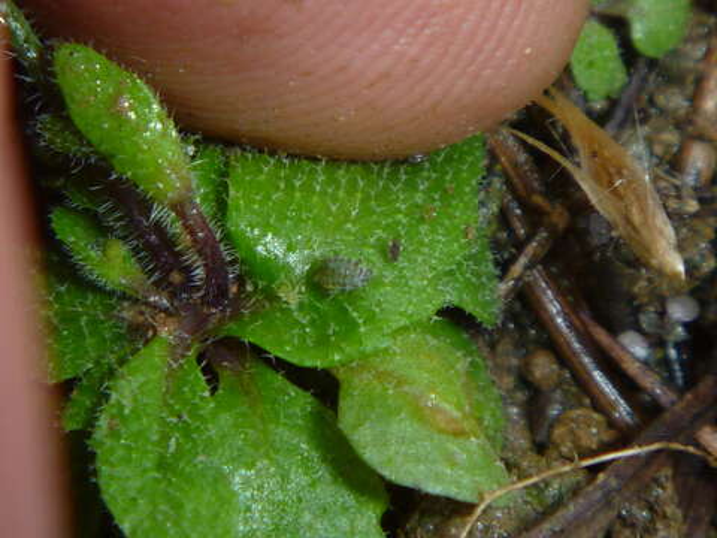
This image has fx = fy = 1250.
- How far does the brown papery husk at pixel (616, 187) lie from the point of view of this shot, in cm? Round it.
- 4 cm
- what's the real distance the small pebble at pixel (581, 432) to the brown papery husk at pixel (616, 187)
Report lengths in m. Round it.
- 0.01 m
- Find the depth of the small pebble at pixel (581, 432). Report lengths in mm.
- 44 mm
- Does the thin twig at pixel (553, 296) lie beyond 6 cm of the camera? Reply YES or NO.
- NO
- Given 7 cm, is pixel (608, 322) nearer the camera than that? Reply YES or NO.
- YES
